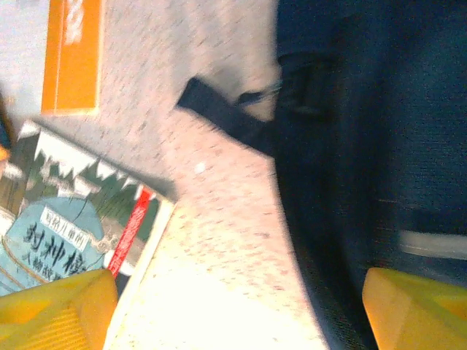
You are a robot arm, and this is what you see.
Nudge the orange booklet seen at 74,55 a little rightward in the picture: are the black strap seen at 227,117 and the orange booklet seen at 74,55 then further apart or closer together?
closer together
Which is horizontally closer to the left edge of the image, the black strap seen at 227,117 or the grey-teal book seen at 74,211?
the grey-teal book
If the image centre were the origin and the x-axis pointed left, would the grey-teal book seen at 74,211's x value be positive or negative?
positive
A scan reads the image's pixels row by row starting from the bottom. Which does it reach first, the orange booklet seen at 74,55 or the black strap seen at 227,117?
the black strap
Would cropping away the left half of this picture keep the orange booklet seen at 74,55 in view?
no
